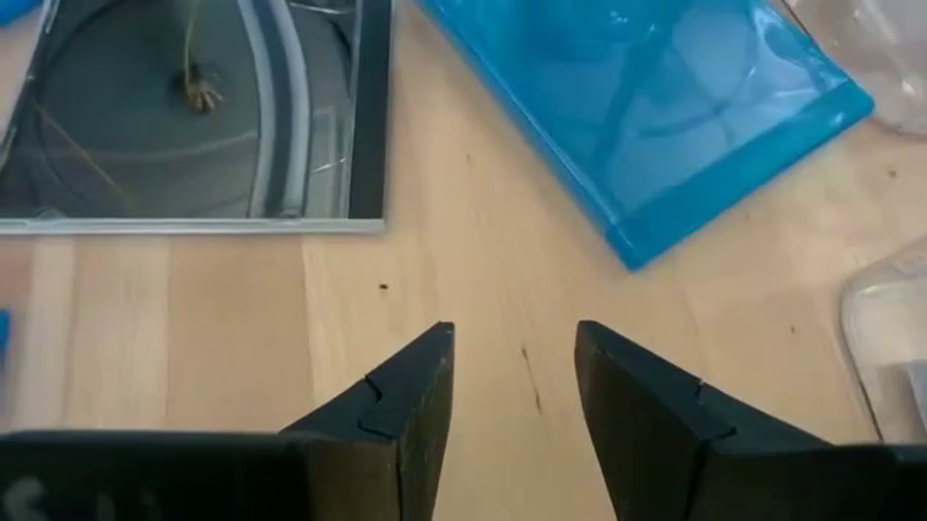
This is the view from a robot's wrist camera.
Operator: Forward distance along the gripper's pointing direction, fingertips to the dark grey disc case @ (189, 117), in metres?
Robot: 0.104 meters
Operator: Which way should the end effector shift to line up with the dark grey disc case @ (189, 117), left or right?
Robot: Left
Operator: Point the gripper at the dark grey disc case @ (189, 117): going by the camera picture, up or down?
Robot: Up
